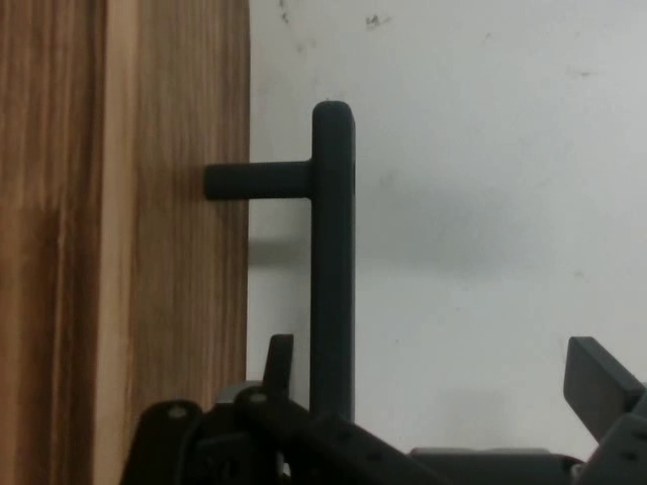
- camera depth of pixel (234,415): 5 inches.
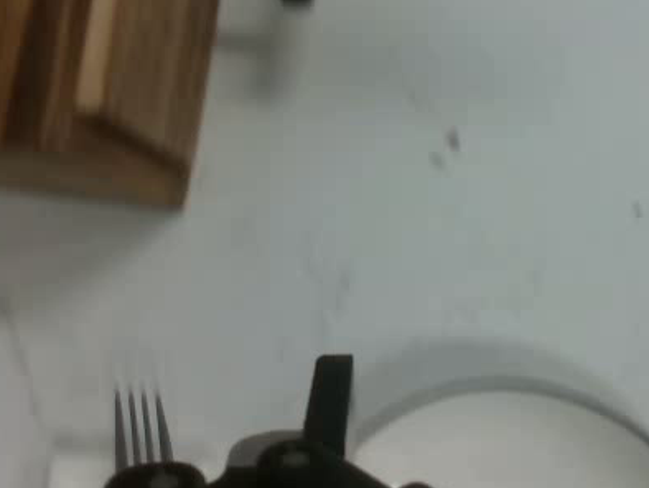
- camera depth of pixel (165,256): 19 inches.
